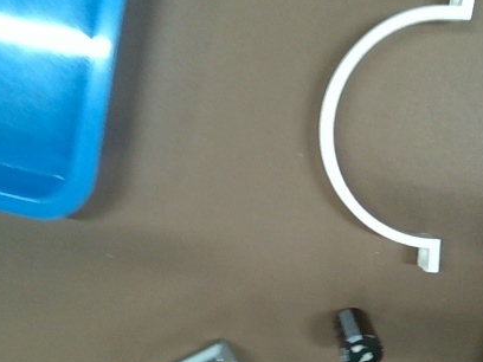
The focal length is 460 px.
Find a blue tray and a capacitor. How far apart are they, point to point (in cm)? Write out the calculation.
Blue tray: pixel (17, 17), depth ≈ 30.2 cm
Capacitor: pixel (361, 350), depth ≈ 31.4 cm
Difference in the image plane ≈ 32.1 cm
Depth difference = 31.4 − 30.2 = 1.2 cm
Total distance = √(difference in the image plane² + depth difference²) = √(32.1² + 1.2²) = 32.1 cm
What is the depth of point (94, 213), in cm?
33.4
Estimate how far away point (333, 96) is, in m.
0.302
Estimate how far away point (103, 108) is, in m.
0.289
